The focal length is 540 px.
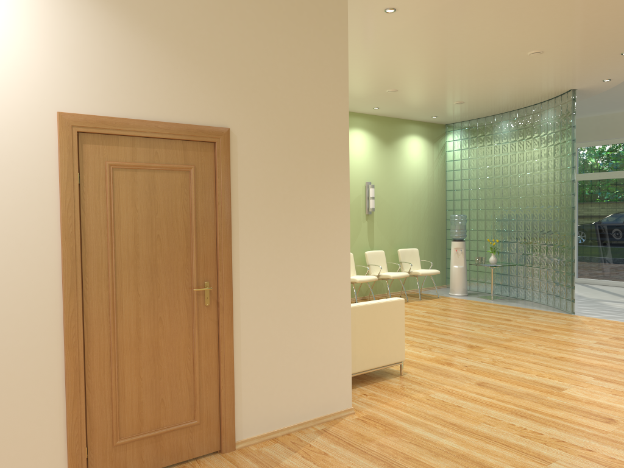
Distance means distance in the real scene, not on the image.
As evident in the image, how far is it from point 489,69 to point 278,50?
4052 mm

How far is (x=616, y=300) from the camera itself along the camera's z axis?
9354 millimetres

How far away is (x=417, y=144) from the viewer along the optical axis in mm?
10565

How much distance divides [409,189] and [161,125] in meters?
7.76

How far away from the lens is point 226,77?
11.5ft

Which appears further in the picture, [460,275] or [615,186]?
[615,186]

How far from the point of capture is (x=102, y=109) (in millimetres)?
3036

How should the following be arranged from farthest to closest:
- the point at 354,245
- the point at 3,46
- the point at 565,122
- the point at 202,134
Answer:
1. the point at 354,245
2. the point at 565,122
3. the point at 202,134
4. the point at 3,46

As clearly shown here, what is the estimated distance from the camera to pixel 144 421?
3227mm

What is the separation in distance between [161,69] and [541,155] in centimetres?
742

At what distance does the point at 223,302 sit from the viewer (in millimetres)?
3501

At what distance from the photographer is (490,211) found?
10.2 m

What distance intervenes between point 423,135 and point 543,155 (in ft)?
8.10

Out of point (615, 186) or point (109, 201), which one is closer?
point (109, 201)

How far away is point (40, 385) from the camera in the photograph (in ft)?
9.43

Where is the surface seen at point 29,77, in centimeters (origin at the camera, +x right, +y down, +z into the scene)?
(-147, -81, 281)

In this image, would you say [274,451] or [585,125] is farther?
[585,125]

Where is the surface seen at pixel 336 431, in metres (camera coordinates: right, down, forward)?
(0.17, 1.41, 3.86)

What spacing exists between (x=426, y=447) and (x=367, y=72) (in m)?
4.80

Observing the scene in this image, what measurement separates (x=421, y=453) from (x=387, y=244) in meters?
6.81

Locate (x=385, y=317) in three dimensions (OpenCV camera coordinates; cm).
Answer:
(68, 77, 500)

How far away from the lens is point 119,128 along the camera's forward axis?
10.1 ft

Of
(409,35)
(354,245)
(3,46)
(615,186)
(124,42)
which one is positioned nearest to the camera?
(3,46)
